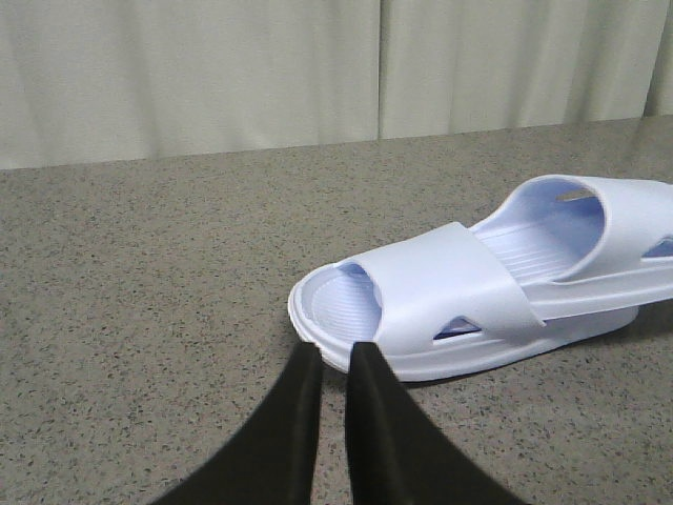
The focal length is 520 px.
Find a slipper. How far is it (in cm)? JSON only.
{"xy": [557, 270], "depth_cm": 31.7}
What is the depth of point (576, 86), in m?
0.679
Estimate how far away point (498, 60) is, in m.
0.620
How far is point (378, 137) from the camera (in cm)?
62.0
